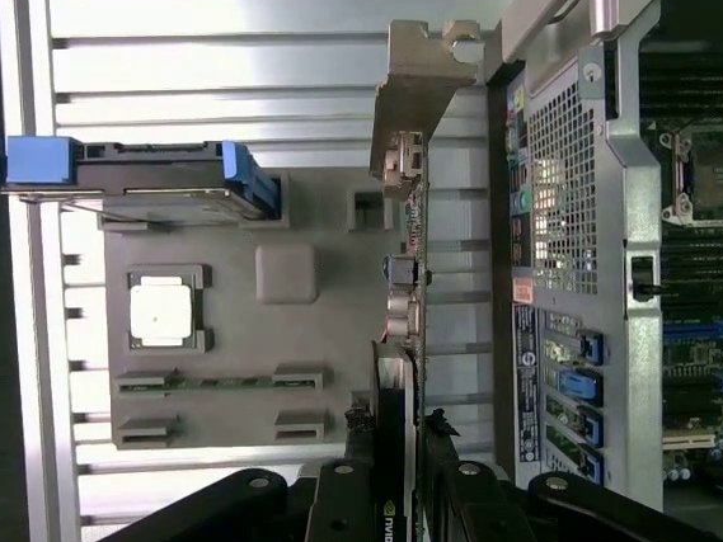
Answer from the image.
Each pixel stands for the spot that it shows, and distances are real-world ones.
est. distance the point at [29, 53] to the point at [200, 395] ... 283 mm
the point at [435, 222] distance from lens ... 383 mm
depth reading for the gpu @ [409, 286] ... 149 mm
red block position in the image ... not in frame
